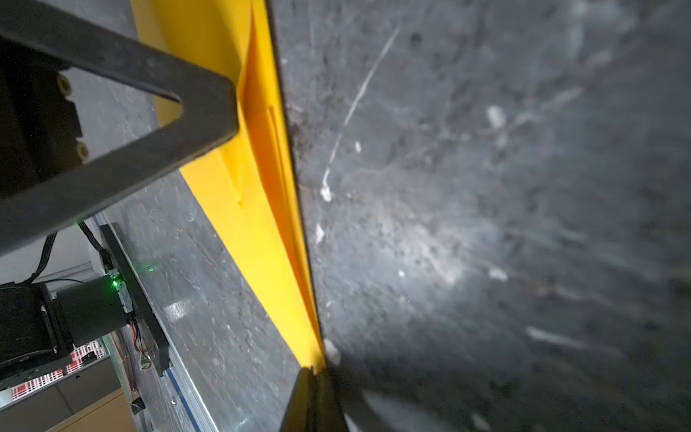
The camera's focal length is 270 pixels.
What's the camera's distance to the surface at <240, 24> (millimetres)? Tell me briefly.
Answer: The range from the camera to the surface at <240, 24> is 77 millimetres.
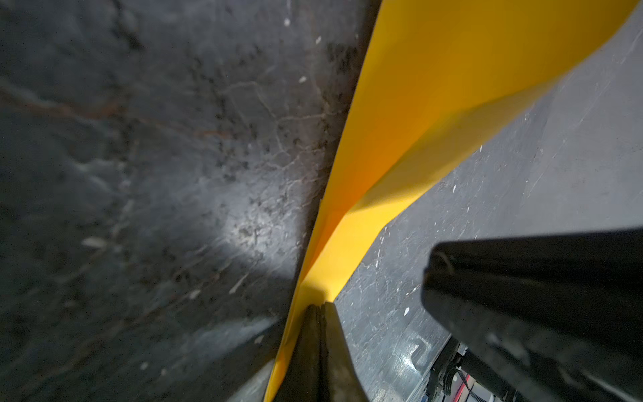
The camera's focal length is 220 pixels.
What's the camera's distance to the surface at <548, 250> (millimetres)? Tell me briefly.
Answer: The range from the camera to the surface at <548, 250> is 43 millimetres.
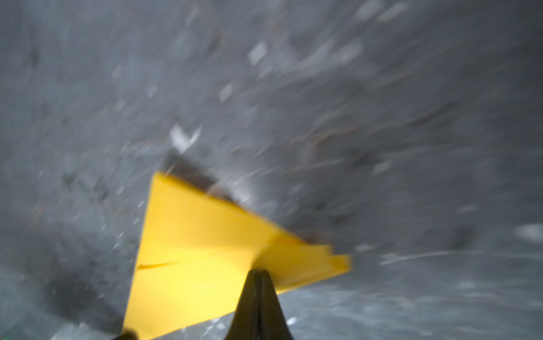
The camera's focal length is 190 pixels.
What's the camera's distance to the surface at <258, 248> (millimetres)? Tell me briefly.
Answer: The range from the camera to the surface at <258, 248> is 88 millimetres.
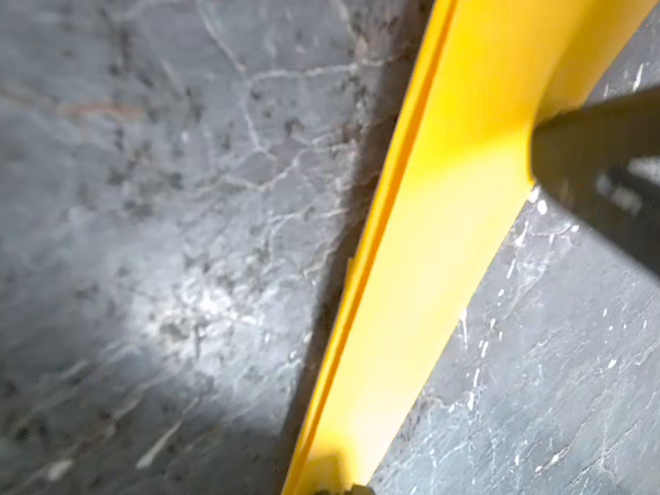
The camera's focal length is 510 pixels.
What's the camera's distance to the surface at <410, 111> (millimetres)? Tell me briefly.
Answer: The range from the camera to the surface at <410, 111> is 79 millimetres.
